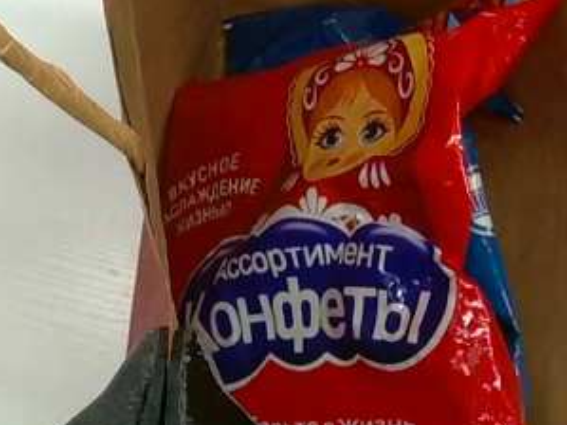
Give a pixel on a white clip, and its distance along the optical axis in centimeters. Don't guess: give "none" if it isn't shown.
none
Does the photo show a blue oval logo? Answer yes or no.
yes
